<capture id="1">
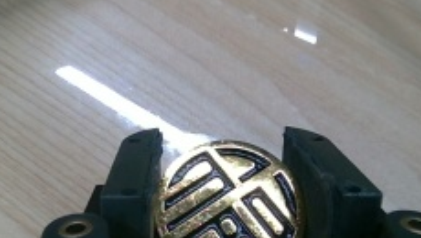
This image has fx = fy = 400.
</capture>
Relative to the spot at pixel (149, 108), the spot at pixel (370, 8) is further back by 32 mm.
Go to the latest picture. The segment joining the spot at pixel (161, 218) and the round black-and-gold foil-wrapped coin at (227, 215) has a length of 12 mm.
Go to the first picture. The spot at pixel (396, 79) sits 165 mm from the camera.
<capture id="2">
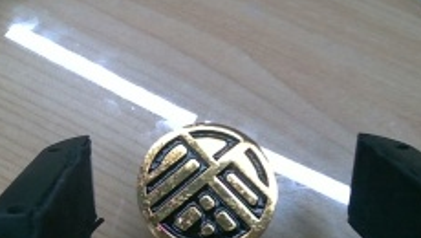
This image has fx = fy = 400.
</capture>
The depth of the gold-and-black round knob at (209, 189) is 101 mm.
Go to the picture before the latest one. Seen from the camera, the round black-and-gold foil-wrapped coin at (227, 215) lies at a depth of 73 mm.
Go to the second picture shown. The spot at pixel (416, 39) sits 153 mm from the camera.
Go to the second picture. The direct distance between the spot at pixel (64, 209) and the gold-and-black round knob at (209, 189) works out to 39 mm.
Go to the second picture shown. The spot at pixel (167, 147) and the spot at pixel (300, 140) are 49 mm apart.
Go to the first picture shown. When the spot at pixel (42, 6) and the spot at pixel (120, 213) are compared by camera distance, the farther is the spot at pixel (42, 6).
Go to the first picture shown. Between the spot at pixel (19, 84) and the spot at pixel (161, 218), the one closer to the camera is the spot at pixel (161, 218).
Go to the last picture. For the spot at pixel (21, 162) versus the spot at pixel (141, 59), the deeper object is the spot at pixel (141, 59).
